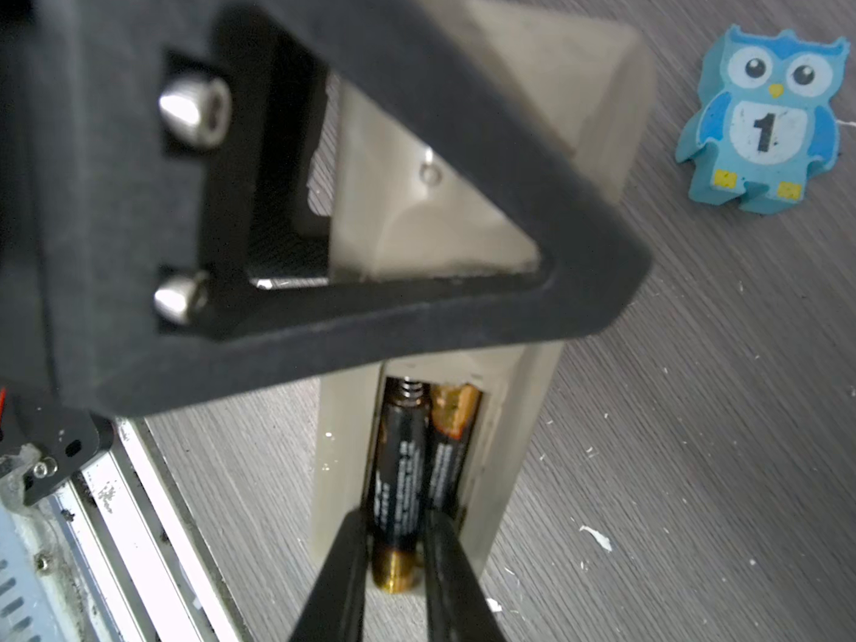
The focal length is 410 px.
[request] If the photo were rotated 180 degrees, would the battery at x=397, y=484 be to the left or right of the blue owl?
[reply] right
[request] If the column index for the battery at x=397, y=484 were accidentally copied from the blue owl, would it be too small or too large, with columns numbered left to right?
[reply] too large
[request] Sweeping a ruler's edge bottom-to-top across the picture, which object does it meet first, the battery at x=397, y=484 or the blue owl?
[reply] the battery
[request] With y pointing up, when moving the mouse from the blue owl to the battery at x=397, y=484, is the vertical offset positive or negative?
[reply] negative
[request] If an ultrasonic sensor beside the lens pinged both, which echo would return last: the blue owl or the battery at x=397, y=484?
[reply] the blue owl
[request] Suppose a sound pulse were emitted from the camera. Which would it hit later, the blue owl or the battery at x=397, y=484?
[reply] the blue owl
